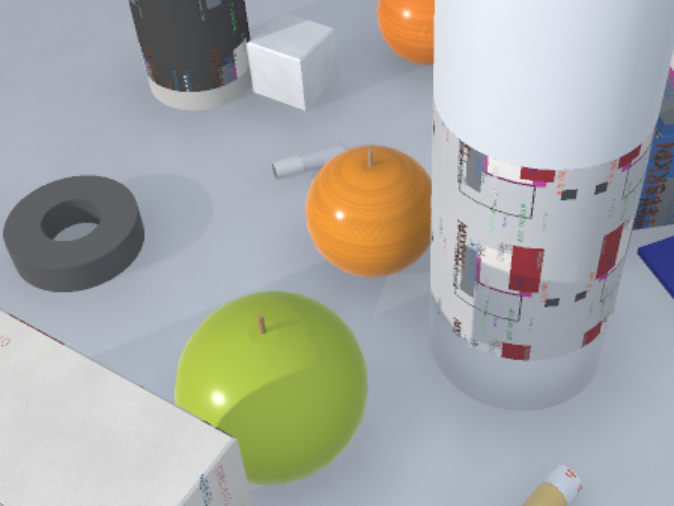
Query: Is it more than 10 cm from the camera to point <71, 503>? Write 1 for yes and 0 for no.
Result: 1
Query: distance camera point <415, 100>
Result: Approximately 60.6 cm
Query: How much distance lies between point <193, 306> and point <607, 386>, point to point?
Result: Approximately 21.4 cm
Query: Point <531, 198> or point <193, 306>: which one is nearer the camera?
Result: Point <531, 198>
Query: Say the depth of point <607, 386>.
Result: Approximately 45.0 cm
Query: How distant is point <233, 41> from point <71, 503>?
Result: Approximately 39.6 cm
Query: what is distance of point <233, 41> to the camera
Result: Approximately 58.7 cm
